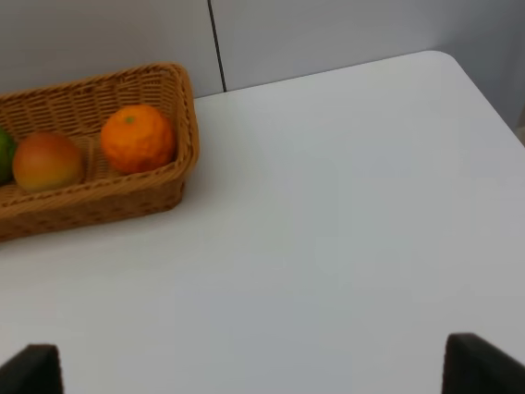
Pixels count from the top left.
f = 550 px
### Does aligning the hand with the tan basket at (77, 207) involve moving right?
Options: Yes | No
No

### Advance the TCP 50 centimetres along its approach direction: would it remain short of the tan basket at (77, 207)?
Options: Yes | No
No

